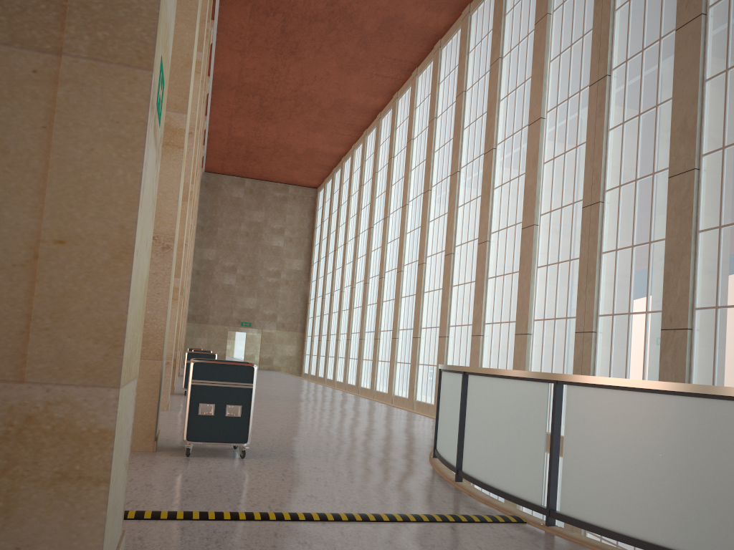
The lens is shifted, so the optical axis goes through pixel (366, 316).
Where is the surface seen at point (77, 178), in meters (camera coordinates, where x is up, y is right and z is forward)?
(0.87, -1.82, 3.98)

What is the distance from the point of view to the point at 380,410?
22143 millimetres

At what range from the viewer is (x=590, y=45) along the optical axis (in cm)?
1838

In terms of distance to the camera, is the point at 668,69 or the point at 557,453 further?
the point at 668,69

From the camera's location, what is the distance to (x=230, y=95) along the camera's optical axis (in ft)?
129

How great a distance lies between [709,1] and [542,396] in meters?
11.6

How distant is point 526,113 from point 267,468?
1676 centimetres

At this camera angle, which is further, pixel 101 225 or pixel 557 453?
pixel 557 453

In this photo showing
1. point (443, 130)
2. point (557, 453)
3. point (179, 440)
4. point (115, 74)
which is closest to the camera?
point (115, 74)

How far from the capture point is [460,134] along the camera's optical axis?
26881 mm

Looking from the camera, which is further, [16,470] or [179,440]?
[179,440]

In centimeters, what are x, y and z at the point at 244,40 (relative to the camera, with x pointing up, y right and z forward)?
(1400, -619, 3213)

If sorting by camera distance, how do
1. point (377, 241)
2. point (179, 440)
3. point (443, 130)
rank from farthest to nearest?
1. point (377, 241)
2. point (443, 130)
3. point (179, 440)

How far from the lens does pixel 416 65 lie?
3335cm

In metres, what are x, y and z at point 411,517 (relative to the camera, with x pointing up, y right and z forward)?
(-2.25, 0.50, 7.10)

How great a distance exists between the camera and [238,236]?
57.6m

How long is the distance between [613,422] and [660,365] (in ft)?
28.2

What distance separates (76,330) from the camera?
3.94 meters

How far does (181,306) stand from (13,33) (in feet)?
64.9

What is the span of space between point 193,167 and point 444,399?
53.4 ft

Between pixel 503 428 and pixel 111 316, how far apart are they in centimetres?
566

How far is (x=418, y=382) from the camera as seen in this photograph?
29259mm

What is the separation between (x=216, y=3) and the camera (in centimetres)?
2875
